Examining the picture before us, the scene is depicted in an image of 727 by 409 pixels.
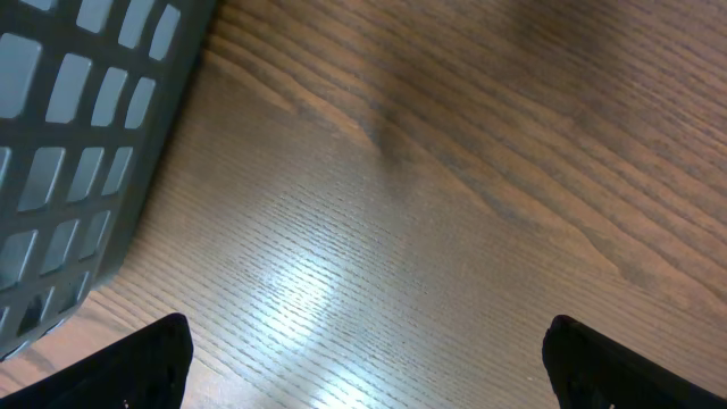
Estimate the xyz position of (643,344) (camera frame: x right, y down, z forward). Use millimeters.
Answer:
(171, 86, 226)

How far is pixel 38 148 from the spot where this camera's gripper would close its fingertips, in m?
0.136

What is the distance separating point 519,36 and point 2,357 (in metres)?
0.311

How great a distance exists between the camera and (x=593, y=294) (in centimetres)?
22.5

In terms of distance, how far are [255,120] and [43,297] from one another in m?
0.140

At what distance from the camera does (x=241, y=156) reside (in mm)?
235

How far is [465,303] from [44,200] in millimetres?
220

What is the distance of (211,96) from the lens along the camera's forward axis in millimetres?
233

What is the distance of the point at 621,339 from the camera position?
8.92 inches

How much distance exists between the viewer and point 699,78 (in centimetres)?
20.8

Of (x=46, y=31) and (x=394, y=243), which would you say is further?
(x=394, y=243)

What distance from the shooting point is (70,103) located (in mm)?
139

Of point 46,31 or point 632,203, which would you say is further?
point 632,203

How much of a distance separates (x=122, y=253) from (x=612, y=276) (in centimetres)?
31.3

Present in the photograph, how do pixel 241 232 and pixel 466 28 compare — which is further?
pixel 241 232

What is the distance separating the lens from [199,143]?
9.32 inches

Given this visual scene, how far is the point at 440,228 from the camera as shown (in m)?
0.229

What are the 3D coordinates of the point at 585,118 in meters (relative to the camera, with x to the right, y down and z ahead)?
(0.129, -0.051, 0.215)

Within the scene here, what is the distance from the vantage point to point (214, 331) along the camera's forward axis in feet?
0.819

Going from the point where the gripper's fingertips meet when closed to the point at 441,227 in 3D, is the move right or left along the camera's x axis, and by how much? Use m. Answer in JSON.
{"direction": "right", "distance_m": 0.047}

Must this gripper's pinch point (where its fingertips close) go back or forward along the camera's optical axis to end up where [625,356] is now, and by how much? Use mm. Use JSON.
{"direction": "back", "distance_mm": 25}

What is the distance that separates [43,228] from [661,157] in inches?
12.46

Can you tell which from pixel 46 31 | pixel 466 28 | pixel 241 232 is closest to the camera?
pixel 46 31

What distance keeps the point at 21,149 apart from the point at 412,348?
21.8cm

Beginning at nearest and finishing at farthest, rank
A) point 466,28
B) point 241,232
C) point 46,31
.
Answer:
point 46,31 < point 466,28 < point 241,232

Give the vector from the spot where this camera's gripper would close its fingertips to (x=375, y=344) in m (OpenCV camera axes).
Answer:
(0.006, 0.057, 0.145)

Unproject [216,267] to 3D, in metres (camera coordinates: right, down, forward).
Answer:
(-0.100, 0.041, 0.245)
